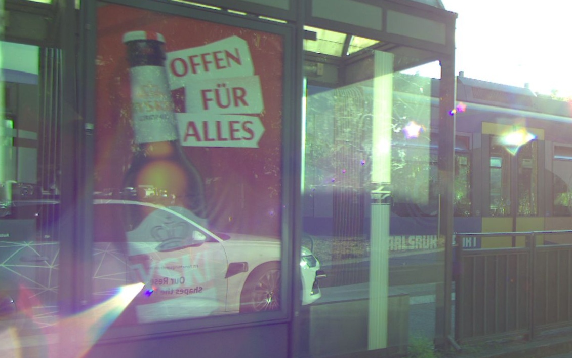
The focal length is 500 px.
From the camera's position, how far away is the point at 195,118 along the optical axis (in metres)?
2.97

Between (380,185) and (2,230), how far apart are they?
3685 millimetres

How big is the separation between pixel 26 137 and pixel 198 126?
9.28 ft

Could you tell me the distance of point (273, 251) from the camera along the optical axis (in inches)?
126

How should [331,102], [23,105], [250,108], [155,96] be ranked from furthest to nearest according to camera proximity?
[331,102] → [23,105] → [250,108] → [155,96]

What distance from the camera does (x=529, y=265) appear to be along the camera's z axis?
14.2 ft

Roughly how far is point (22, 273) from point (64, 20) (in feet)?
10.4

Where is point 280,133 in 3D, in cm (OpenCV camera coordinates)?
(-3, -28, 322)

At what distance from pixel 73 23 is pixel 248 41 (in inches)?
39.6

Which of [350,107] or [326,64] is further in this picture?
[350,107]

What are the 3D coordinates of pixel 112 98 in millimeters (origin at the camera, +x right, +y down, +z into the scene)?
(-958, -423, 2787)

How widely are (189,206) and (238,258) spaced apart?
1.45 feet

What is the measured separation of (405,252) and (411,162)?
1246 mm

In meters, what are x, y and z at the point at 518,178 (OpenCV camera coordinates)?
(3.96, 0.00, 8.39)

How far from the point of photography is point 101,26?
2759mm

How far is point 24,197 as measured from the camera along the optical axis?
4965mm

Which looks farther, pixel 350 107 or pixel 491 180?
pixel 491 180

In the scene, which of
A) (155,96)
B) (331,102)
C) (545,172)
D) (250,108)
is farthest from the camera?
(545,172)

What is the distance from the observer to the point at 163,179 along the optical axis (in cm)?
290

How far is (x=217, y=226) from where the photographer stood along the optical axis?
3.04m

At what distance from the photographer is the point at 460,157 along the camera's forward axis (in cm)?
759

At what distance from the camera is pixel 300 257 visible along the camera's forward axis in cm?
324
